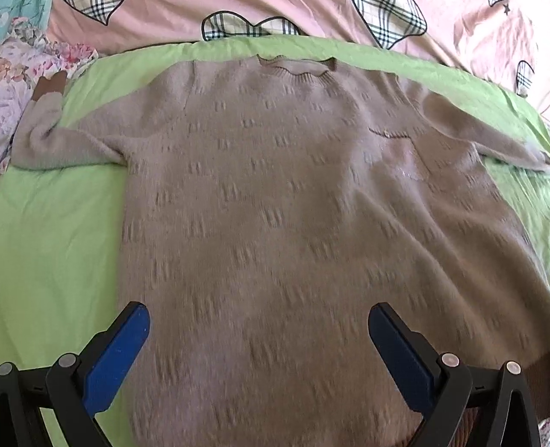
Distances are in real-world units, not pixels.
From the spot at pixel (397, 392) to the spot at pixel (140, 62) it is 57 cm.
From the spot at pixel (207, 89) to the spot at pixel (43, 121) it is 28 cm.
From the spot at pixel (130, 179) to the spot at pixel (76, 276) it is 11 cm.
In this image, the depth of the spot at pixel (130, 179) is roughly 23 cm.
The distance between the lens and the spot at pixel (397, 392) is 14 cm.
The z-distance from the camera to the spot at pixel (207, 89) is 33 cm.
From the lens, the spot at pixel (198, 19) is about 38 cm away.
Of the spot at pixel (140, 62) and the spot at pixel (76, 276), the camera is closer to the spot at pixel (76, 276).
